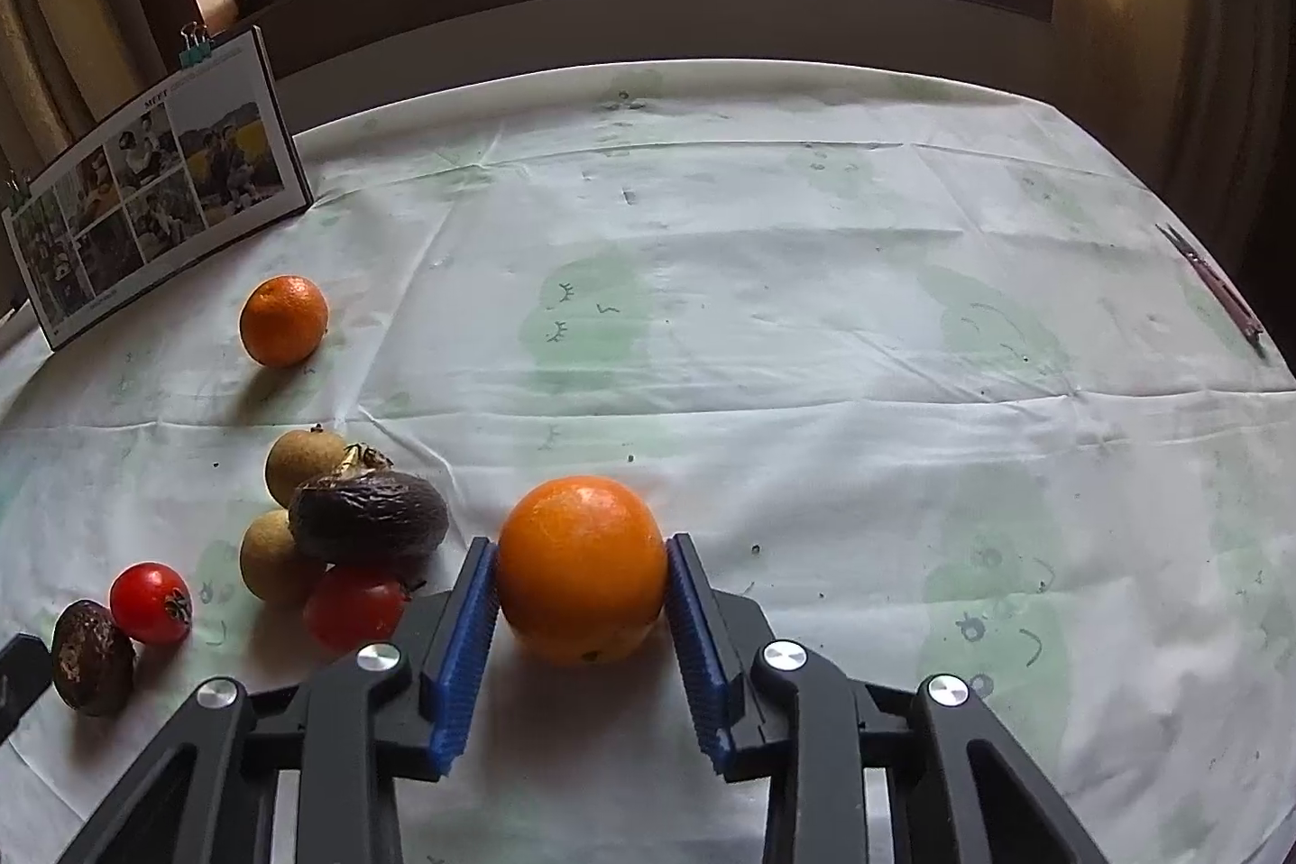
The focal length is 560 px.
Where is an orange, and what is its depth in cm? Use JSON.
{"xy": [583, 554], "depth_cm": 10.5}
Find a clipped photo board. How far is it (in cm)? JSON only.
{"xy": [192, 167], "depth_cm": 29.4}
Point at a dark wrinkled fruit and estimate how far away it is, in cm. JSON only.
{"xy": [378, 517], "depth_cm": 11.8}
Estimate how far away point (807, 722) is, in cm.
6.1
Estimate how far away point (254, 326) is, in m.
0.197
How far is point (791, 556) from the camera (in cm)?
12.5
